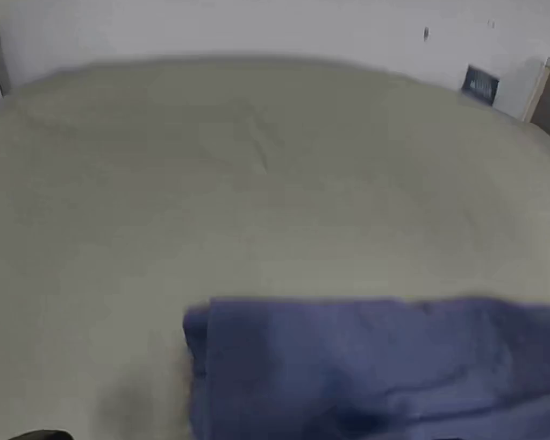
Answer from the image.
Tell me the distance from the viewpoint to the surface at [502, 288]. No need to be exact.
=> 10 in
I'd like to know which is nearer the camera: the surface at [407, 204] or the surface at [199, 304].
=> the surface at [199, 304]
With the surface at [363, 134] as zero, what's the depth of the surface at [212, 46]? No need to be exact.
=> 21 in
